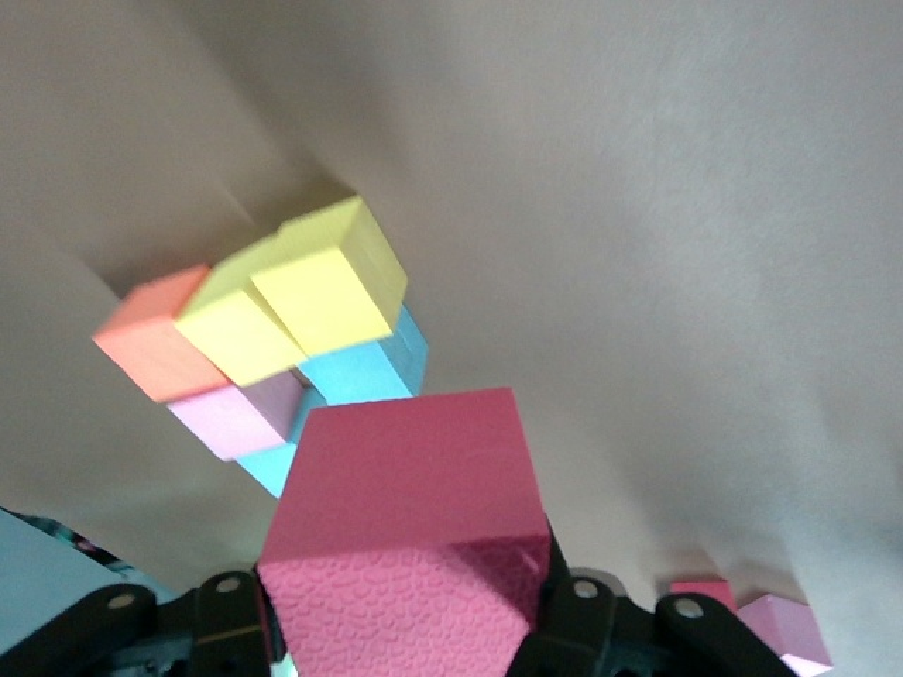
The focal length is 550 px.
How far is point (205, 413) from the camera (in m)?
0.386
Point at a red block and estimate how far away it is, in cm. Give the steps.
Pixel: (402, 564)
Edges: (268, 533), (548, 533)
Size in pixels = 548 - 268 = 280 px
Real size ~ 6.1 cm
Distance = focal length * real size / size in pixels = 550 * 6.1 / 280 = 12.0 cm
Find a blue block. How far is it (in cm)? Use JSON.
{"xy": [377, 370], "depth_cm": 34.6}
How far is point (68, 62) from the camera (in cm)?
29.4
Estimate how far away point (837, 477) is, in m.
0.462
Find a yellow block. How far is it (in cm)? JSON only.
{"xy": [333, 285], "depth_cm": 30.3}
